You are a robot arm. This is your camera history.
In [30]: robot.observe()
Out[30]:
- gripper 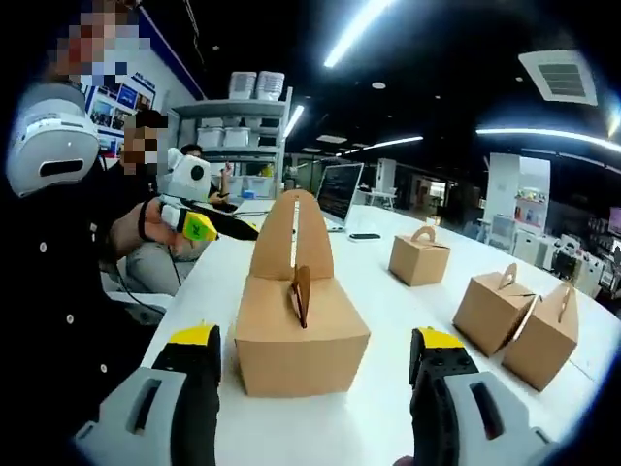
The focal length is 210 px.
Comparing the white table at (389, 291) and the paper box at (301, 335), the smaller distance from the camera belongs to the paper box.
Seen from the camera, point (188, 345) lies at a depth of seventy-three millimetres.
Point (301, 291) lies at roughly one hundred fifty-one millimetres from the camera.
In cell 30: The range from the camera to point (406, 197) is five thousand two hundred ninety-two millimetres.
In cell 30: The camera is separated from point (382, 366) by one hundred eighty-six millimetres.
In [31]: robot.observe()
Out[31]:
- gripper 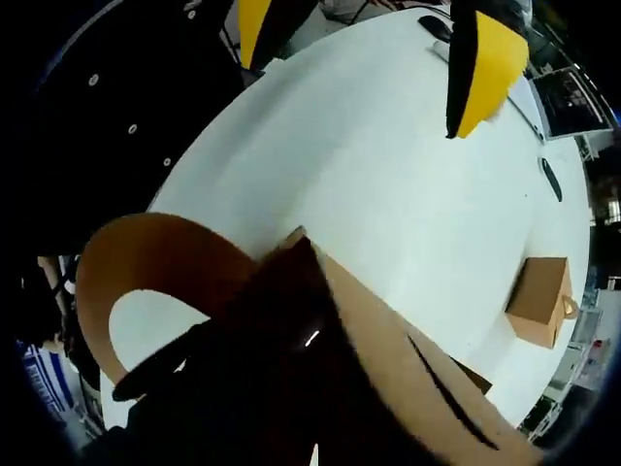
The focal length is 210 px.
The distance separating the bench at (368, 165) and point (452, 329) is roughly one hundred ninety-three millimetres.
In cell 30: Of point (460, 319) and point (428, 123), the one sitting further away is point (428, 123).
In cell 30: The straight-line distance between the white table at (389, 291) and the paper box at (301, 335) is two hundred seventy-five millimetres.
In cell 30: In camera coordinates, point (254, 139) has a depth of two thousand nine hundred twenty-nine millimetres.
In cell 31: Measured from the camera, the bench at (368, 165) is one hundred seventy-six millimetres away.
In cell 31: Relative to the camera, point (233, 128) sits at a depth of one hundred seventy-four millimetres.
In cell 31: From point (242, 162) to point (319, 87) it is one hundred eighteen millimetres.
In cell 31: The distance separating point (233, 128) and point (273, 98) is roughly fifty-three millimetres.
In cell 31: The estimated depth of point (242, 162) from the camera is one hundred seventy-one millimetres.
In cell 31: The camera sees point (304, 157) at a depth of one hundred seventy-four millimetres.
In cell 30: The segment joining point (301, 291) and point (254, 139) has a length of three thousand three hundred thirty millimetres.
